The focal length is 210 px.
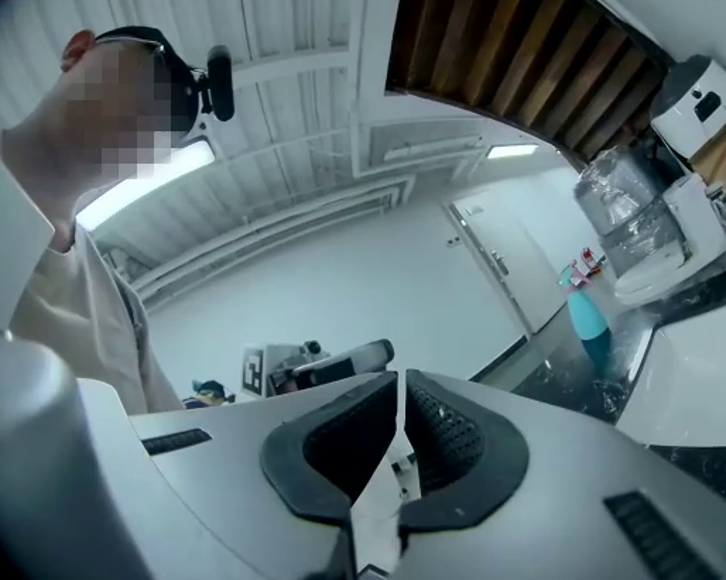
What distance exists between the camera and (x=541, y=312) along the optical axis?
81.97 inches

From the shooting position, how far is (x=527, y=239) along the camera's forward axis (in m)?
2.381

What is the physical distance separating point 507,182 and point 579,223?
1.586 m

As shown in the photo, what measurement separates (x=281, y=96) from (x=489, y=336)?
290.6cm

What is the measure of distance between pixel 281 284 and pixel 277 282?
0.174ft

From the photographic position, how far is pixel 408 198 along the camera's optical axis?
8.454 ft

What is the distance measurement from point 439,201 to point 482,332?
1.764 m

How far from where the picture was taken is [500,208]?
2.526 metres

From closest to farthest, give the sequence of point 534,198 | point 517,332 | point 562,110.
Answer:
point 562,110 → point 517,332 → point 534,198

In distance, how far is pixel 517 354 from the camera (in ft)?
6.455

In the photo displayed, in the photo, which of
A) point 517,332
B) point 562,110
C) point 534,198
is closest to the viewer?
point 562,110

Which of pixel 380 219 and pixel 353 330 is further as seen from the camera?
pixel 380 219

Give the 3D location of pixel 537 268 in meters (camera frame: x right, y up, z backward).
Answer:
(2.279, 0.243, -2.248)

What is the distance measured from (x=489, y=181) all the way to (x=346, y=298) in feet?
9.112

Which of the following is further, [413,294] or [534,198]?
[534,198]

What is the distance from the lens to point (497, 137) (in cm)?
229.1

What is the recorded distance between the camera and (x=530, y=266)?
2.259 meters

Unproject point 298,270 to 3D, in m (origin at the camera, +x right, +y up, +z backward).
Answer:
(-0.699, 0.207, -2.314)

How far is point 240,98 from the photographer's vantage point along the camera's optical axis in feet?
3.590

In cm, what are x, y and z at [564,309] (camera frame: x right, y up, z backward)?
(256.1, -32.0, -204.6)

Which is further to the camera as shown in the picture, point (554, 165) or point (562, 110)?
point (554, 165)

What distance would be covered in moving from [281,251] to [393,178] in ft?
4.862

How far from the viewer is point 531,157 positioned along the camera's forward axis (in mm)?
2951
